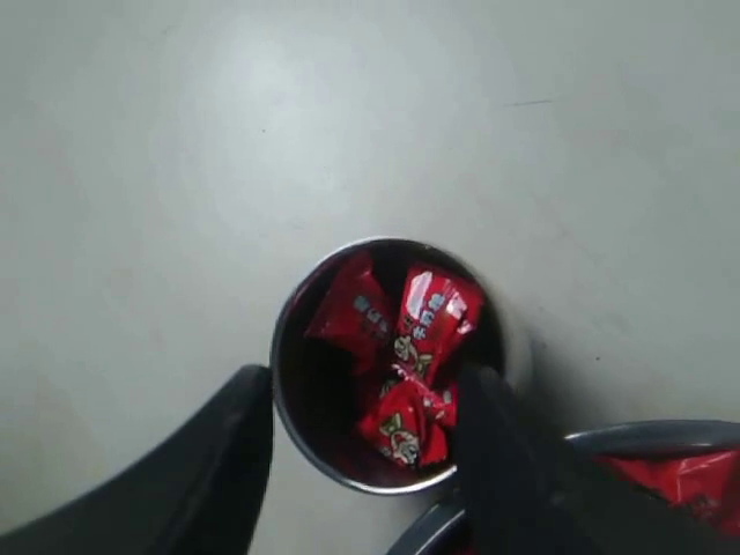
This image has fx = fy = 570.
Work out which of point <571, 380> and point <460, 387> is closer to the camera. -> point <460, 387>
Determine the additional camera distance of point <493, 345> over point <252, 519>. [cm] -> 4.9 cm
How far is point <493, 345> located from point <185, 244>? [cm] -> 17.0 cm
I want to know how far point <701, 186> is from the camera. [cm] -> 20.6 cm
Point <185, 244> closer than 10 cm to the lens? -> no
